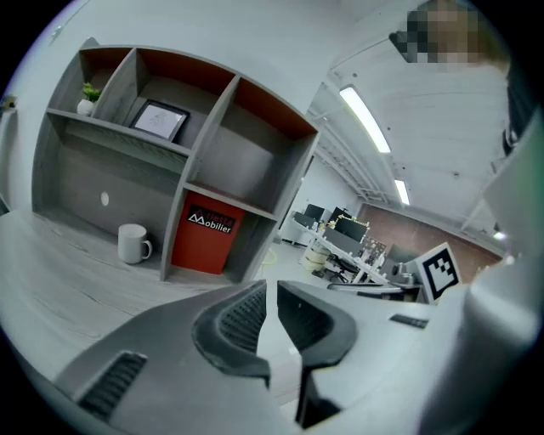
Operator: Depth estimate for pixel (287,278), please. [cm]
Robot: 208.1 cm.
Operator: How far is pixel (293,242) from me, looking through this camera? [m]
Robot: 4.134 m.
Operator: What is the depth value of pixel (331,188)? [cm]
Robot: 400.1 cm.
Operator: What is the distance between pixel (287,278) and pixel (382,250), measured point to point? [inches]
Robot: 65.2 in.
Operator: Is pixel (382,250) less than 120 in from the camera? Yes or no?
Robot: Yes.
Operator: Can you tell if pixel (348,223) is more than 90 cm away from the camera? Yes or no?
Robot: Yes.
